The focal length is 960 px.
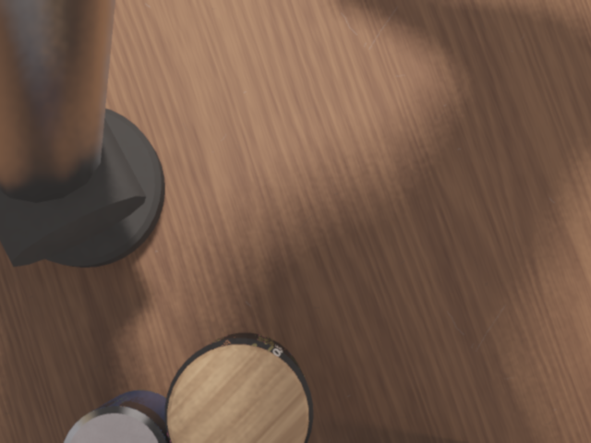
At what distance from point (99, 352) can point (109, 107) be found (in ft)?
0.596

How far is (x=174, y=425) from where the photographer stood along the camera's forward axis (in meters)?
0.553

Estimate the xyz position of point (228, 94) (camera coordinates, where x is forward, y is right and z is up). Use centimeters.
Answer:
(72.2, -5.0, 9.5)

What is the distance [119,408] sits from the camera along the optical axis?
582 mm

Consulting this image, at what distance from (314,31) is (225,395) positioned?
303 millimetres

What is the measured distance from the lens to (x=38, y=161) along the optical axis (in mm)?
442

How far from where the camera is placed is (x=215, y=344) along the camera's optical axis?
22.67 inches

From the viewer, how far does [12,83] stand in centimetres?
33.5

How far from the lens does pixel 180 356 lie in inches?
27.71

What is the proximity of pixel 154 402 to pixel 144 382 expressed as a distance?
0.058 m

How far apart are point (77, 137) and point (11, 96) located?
0.081m

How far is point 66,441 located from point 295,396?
0.144 metres

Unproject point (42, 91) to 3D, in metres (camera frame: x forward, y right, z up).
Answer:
(0.349, -0.092, 0.047)

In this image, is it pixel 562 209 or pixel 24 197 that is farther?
pixel 562 209

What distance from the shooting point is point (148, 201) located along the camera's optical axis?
67.8 centimetres

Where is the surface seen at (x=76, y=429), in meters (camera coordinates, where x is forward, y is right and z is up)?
(0.579, -0.132, -0.126)

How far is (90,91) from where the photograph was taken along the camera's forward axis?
38.0 cm

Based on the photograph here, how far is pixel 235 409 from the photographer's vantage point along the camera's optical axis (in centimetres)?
55.5
